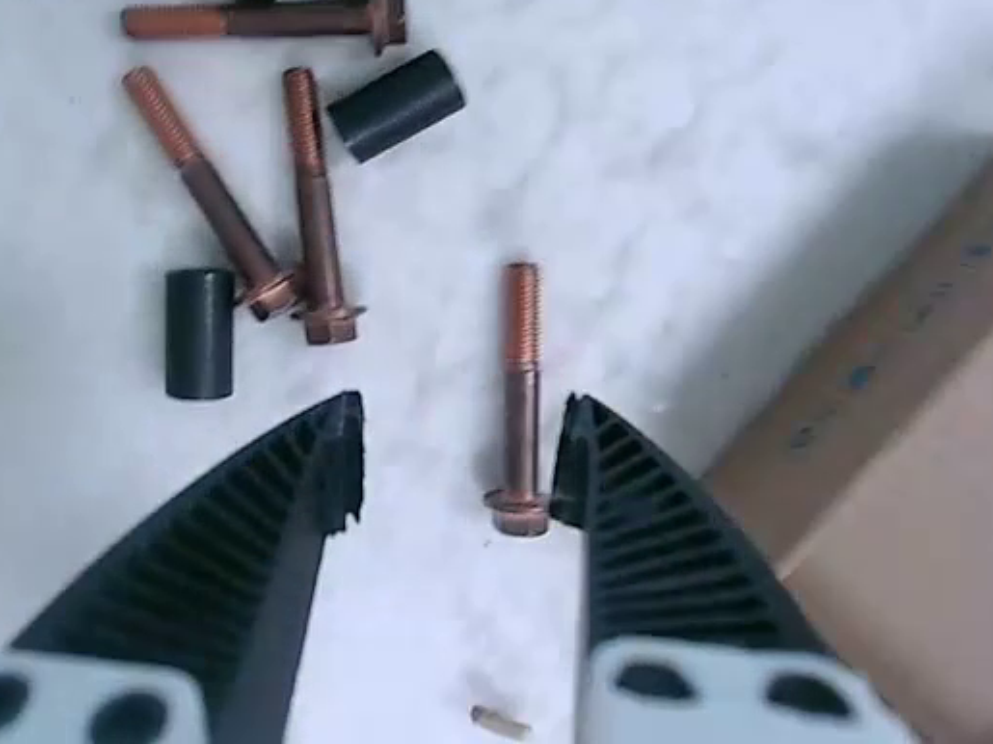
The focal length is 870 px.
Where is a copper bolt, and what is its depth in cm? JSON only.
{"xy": [517, 504], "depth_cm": 23.7}
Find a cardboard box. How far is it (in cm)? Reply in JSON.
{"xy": [874, 478], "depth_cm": 19.6}
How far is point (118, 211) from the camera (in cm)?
23.7
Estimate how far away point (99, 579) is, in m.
0.09
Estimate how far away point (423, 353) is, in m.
0.25
